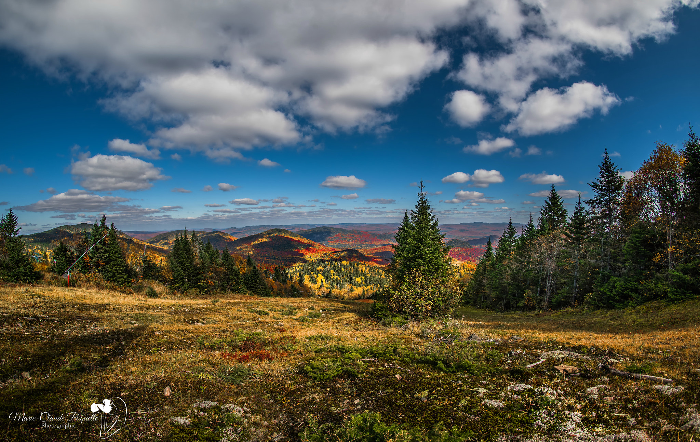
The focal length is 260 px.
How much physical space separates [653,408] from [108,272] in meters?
65.0

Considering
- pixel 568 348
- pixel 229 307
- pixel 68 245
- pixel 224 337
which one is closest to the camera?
pixel 568 348

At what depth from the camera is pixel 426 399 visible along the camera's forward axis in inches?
207

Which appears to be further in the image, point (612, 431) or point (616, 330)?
point (616, 330)

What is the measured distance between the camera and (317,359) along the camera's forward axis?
26.2 feet

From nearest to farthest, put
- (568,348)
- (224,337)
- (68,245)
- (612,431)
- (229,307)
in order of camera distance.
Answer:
(612,431) → (568,348) → (224,337) → (229,307) → (68,245)

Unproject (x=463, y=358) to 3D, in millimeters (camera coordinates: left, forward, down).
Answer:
(-3294, 7512, 3985)

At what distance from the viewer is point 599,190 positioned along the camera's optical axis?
3061 centimetres

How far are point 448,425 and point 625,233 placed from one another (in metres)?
35.6

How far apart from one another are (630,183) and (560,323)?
555 inches

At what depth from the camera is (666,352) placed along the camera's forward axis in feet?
24.3

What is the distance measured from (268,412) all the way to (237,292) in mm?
58459

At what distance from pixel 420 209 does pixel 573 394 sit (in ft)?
76.1

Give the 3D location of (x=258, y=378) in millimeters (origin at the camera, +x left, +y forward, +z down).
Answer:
(2363, 6652, 4057)

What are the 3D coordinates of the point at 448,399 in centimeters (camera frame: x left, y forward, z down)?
(-200, 523, 360)

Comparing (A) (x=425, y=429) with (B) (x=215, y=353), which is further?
(B) (x=215, y=353)

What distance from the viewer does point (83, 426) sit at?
4102mm

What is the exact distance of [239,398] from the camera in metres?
5.45

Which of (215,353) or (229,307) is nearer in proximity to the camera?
(215,353)

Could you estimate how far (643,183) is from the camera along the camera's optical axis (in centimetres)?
2212

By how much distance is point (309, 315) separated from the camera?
24656 mm

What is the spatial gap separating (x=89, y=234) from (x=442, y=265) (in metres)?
77.0

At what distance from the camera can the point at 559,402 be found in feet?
15.0
